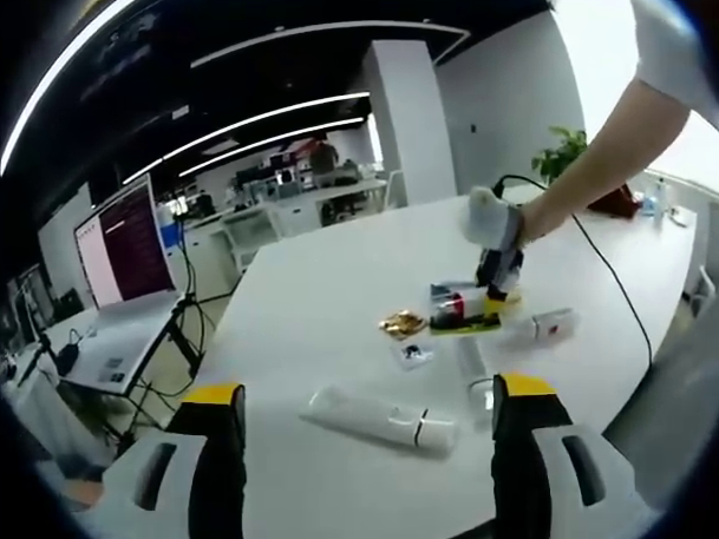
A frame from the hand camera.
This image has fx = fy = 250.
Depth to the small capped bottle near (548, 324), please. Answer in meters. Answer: 0.28
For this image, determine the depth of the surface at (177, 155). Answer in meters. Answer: 3.94
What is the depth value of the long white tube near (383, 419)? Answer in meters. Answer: 0.24
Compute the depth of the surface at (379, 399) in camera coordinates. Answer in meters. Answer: 0.29
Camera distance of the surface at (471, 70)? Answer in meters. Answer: 2.33
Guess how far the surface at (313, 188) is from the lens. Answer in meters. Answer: 3.83
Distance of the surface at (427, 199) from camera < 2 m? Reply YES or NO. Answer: NO
